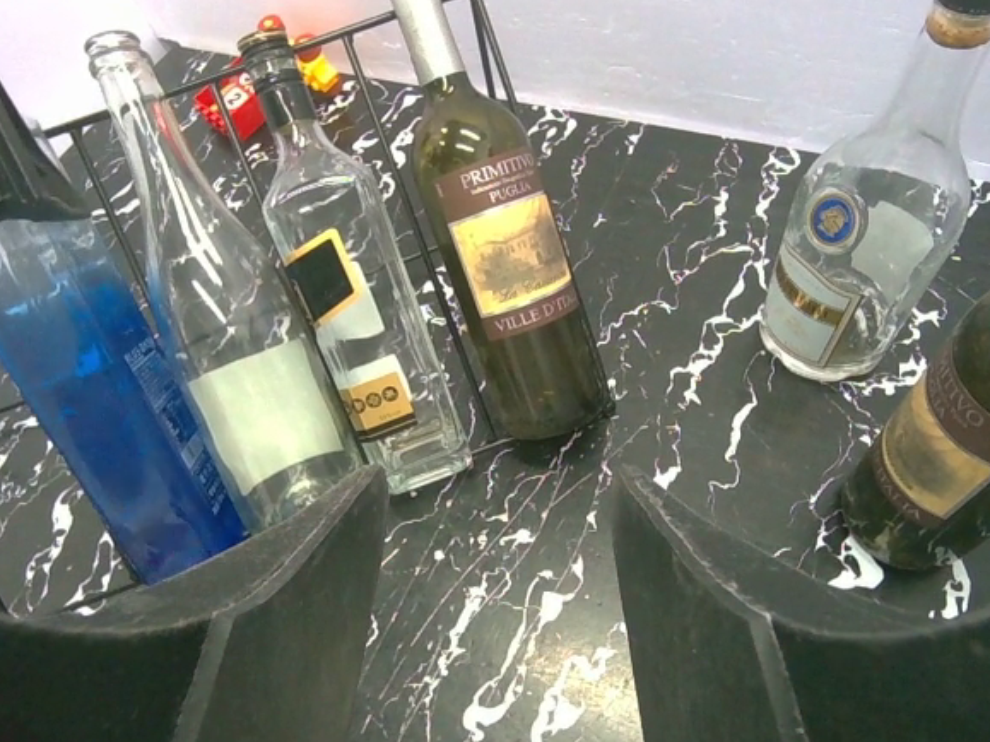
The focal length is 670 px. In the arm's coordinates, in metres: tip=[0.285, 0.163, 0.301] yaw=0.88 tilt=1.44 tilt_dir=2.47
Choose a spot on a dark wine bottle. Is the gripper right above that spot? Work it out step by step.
Dark wine bottle: pixel (956, 464)
Going straight down, the gripper lands at: (570, 695)
Gap right in the image ~ 0.181 m
Gap up in the image ~ 0.070 m
Image right, in the arm's axes = (cos(yaw), sin(yaw)) = (cos(0.88), sin(0.88)) = (0.637, 0.771)
Image up, in the arm's axes = (-sin(yaw), cos(yaw)) = (-0.771, 0.637)
Move = gap right * image right + gap up * image up = 0.181 * (0.637, 0.771) + 0.070 * (-0.771, 0.637) = (0.061, 0.184) m
Goal = tip + move = (0.285, 0.163) + (0.061, 0.184) = (0.346, 0.347) m
Distance to move = sqrt(0.061**2 + 0.184**2) = 0.194 m
Lined up (within 0.02 m)? 0.194 >= 0.02, so no
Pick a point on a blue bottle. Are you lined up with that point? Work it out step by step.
Blue bottle: pixel (41, 288)
Going straight down, the gripper lands at: (570, 695)
Gap right in the image ~ -0.263 m
Gap up in the image ~ 0.175 m
Image right, in the arm's axes = (cos(yaw), sin(yaw)) = (cos(0.88), sin(0.88)) = (0.637, 0.771)
Image up, in the arm's axes = (-sin(yaw), cos(yaw)) = (-0.771, 0.637)
Move = gap right * image right + gap up * image up = -0.263 * (0.637, 0.771) + 0.175 * (-0.771, 0.637) = (-0.302, -0.091) m
Goal = tip + move = (0.285, 0.163) + (-0.302, -0.091) = (-0.017, 0.072) m
Distance to move = sqrt((-0.302)**2 + (-0.091)**2) = 0.315 m
Lined up (within 0.02 m)? 0.315 >= 0.02, so no
